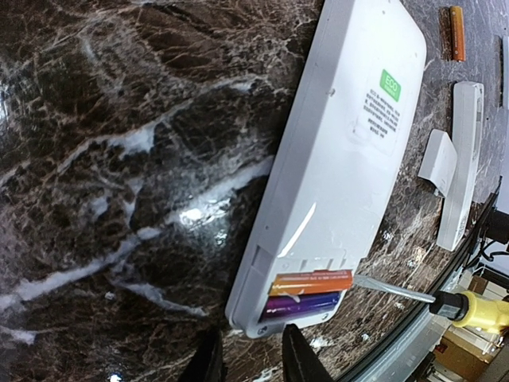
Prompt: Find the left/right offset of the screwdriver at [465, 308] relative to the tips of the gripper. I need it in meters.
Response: 0.103 right

